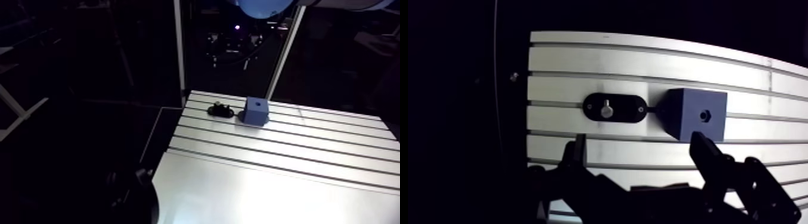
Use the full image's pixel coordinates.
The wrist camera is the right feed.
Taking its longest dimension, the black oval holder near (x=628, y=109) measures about 108 mm.
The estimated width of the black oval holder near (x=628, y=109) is 44 mm.
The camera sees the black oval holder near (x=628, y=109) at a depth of 361 mm.
